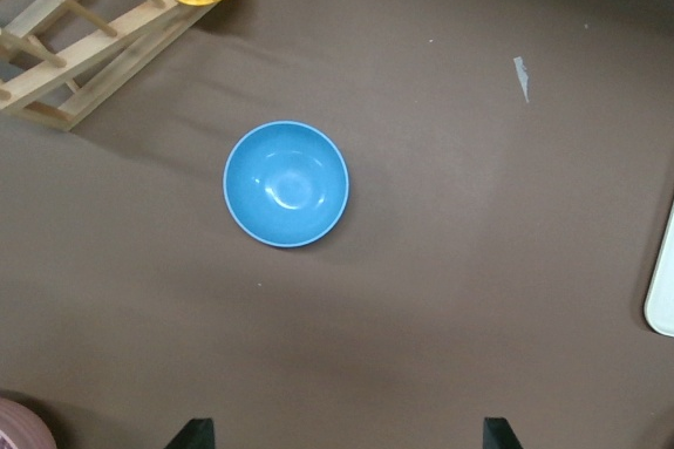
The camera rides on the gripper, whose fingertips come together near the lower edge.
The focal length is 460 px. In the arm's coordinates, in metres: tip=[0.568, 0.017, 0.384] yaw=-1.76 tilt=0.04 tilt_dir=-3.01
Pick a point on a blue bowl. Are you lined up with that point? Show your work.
Blue bowl: pixel (285, 174)
Spot straight below the gripper: (366, 266)
Offset right in the image ~ -0.090 m
Offset up in the image ~ 0.112 m
Image right, in the arm's axes = (cos(yaw), sin(yaw)) = (cos(-1.76), sin(-1.76)) = (-0.188, -0.982)
Image up, in the arm's axes = (-sin(yaw), cos(yaw)) = (0.982, -0.188)
Move = offset right * image right + offset up * image up = -0.090 * (-0.188, -0.982) + 0.112 * (0.982, -0.188) = (0.127, 0.067) m
New position = tip + move = (0.568, 0.017) + (0.127, 0.067) = (0.695, 0.084) m
Distance to move = sqrt(0.127**2 + 0.067**2) = 0.144 m
Lined up (within 0.02 m)? 0.144 >= 0.02, so no
